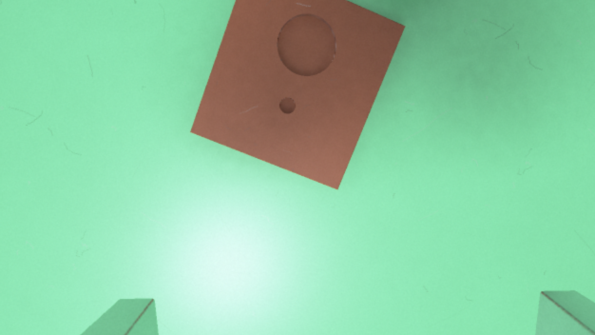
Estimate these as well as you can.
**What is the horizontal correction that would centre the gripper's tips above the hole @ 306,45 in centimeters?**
9.1 cm.

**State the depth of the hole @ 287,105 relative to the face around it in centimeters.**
0.4 cm.

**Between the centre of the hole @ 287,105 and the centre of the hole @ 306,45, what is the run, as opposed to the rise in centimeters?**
3.1 cm.

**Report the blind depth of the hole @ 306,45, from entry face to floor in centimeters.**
0.5 cm.

